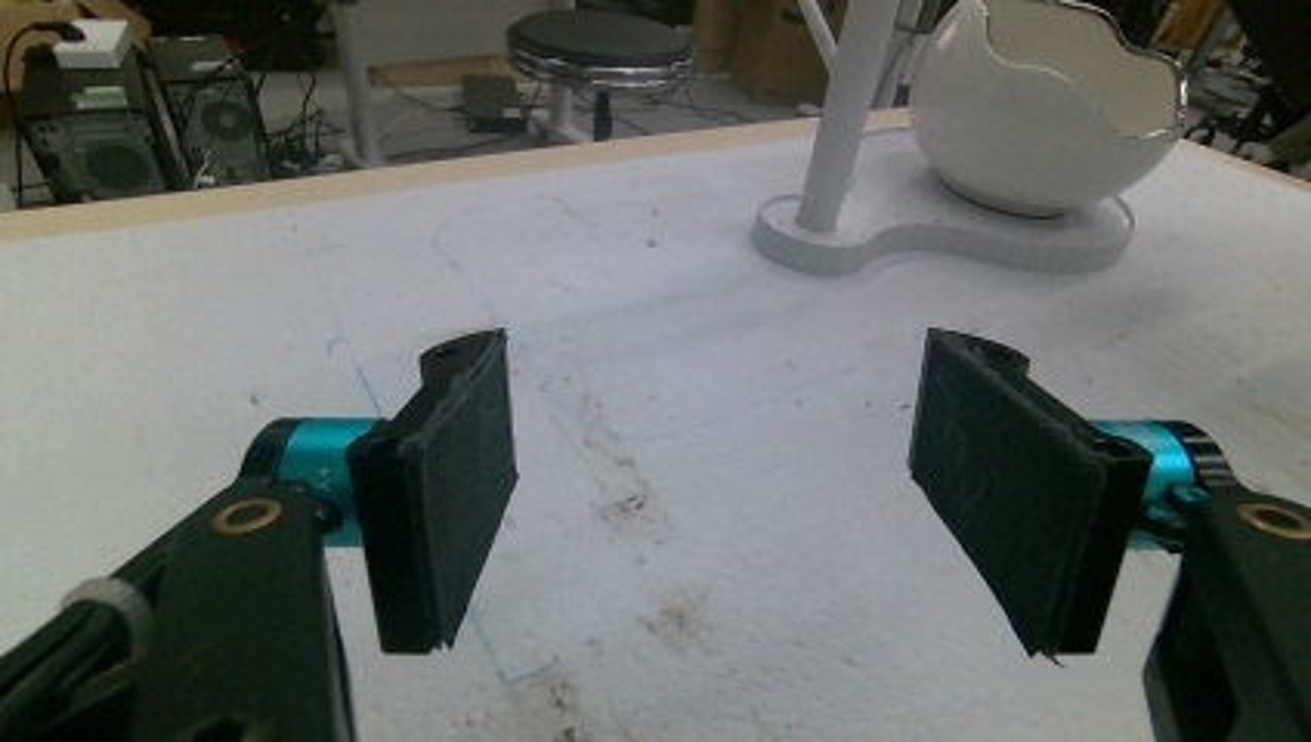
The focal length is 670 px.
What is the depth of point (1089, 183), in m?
0.331
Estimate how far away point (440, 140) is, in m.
1.973
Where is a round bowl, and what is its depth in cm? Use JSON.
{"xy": [1043, 103], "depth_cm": 31.0}
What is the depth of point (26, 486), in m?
0.182
